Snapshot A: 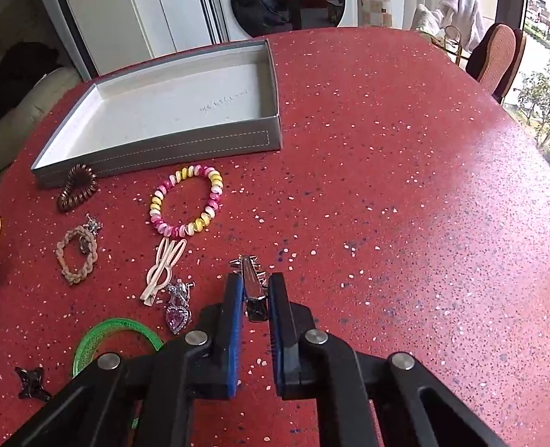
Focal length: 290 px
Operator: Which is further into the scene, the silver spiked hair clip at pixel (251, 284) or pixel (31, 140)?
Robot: Pixel (31, 140)
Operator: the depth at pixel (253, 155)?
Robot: 25.2 centimeters
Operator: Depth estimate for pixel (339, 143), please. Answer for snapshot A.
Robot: 25.0 centimeters
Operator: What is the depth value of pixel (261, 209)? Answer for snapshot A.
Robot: 21.6 centimeters
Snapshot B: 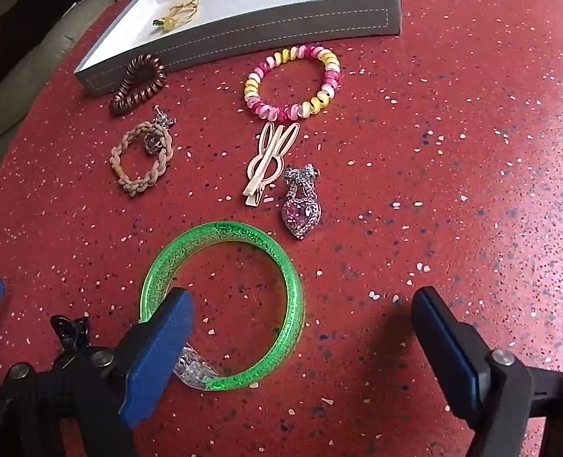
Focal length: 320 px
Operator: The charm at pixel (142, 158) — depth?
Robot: 20.1 centimeters
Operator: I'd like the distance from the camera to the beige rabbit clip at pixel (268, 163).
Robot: 16.7 centimeters
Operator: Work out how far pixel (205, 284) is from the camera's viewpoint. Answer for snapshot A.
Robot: 18.4 centimeters
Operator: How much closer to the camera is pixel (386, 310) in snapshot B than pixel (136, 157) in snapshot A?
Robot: 11.8 centimeters
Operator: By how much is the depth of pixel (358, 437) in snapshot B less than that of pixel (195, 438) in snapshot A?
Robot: 2.1 centimeters
